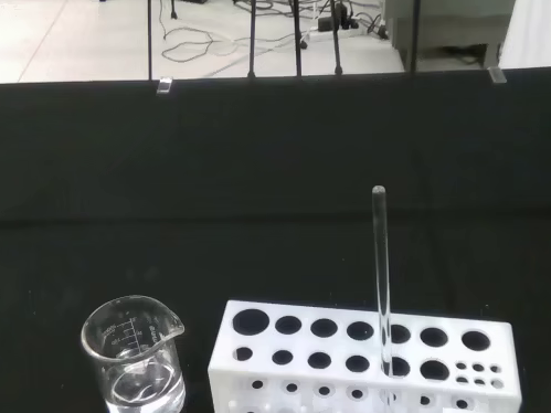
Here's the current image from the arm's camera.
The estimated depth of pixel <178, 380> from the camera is 563 mm.
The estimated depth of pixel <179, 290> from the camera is 688 mm.
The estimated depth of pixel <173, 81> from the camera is 1030 mm.
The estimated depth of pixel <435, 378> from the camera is 509 mm.
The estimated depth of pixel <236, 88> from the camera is 1005 mm.
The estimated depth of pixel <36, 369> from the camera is 619 mm.
